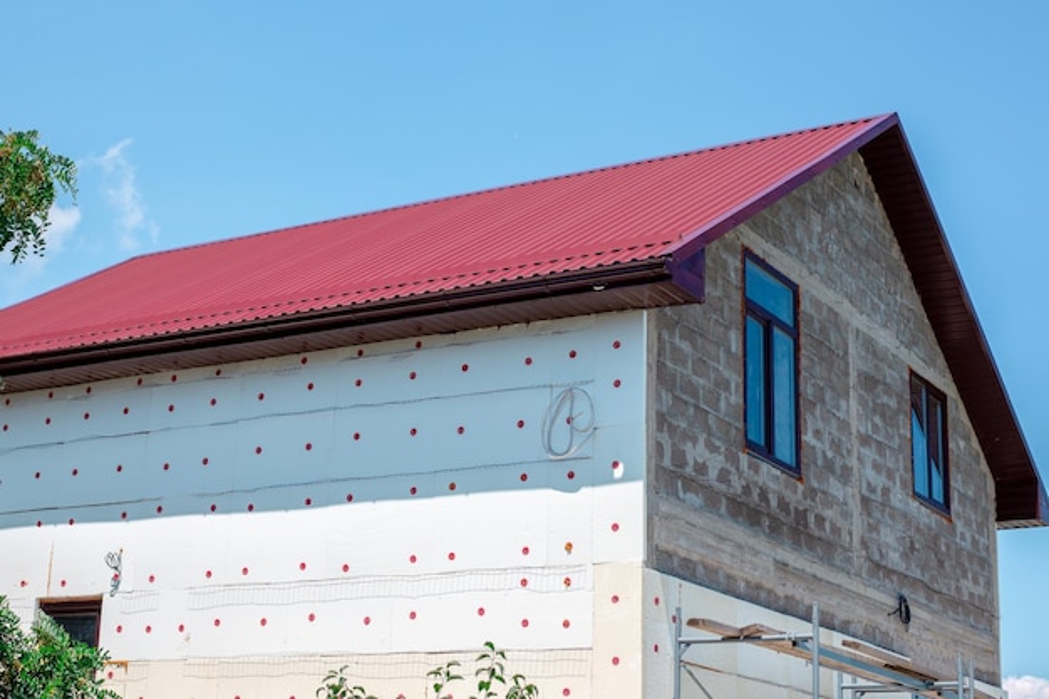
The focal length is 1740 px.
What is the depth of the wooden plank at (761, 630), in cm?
1453.1
